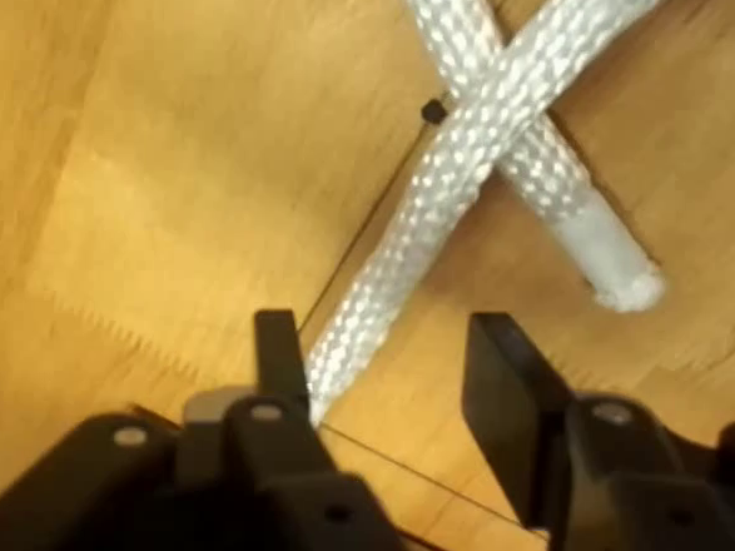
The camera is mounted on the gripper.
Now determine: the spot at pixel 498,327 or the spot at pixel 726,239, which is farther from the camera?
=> The spot at pixel 726,239.
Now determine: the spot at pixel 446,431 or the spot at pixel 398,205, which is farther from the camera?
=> The spot at pixel 446,431.
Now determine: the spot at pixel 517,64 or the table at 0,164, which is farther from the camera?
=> The table at 0,164.
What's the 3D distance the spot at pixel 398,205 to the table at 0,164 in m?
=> 0.109 m.
